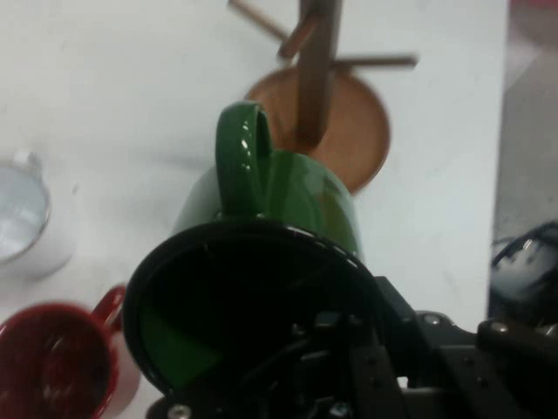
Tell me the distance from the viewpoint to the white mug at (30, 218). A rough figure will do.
The white mug at (30, 218) appears at a camera distance of 41 cm.
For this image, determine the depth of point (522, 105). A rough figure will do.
Seen from the camera, point (522, 105) lies at a depth of 126 cm.
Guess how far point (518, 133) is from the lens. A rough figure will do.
The camera depth at point (518, 133) is 124 cm.
